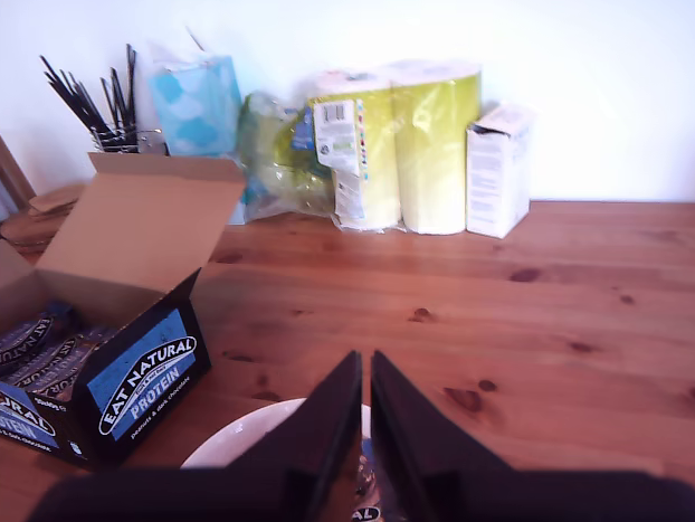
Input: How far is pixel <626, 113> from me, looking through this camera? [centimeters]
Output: 67.3
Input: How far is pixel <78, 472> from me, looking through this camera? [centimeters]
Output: 43.5
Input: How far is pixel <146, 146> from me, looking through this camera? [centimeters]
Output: 90.7
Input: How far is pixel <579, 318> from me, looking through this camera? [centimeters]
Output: 52.4
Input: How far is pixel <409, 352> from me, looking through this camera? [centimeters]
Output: 51.2
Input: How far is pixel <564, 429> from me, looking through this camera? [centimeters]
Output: 40.7
